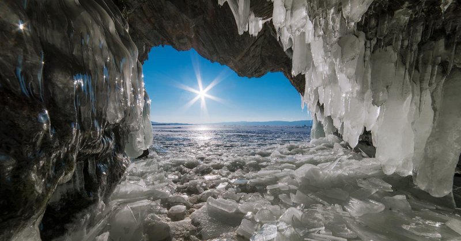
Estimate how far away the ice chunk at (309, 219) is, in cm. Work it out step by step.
Edges: (297, 220), (323, 220)
True span: about 28.1 cm
Span in the image = 323 - 297 = 26 px
Focal length: about 170 px
Depth = focal length * true span / span in the image = 170 * 28.1 / 26 = 183.7 cm
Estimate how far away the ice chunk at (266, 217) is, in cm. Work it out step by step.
Edges: (254, 217), (276, 217)
True span: about 25.5 cm
Span in the image = 276 - 254 = 22 px
Depth = focal length * true span / span in the image = 170 * 25.5 / 22 = 197.0 cm
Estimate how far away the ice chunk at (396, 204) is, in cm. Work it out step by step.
Edges: (382, 202), (409, 202)
True span: about 34.6 cm
Span in the image = 409 - 382 = 27 px
Depth = focal length * true span / span in the image = 170 * 34.6 / 27 = 217.9 cm
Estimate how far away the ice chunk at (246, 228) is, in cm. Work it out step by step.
Edges: (250, 220), (242, 237)
True span: about 19.1 cm
Span in the image = sqrt((250 - 242)^2 + (237 - 220)^2) = 19 px
Depth = focal length * true span / span in the image = 170 * 19.1 / 19 = 170.9 cm
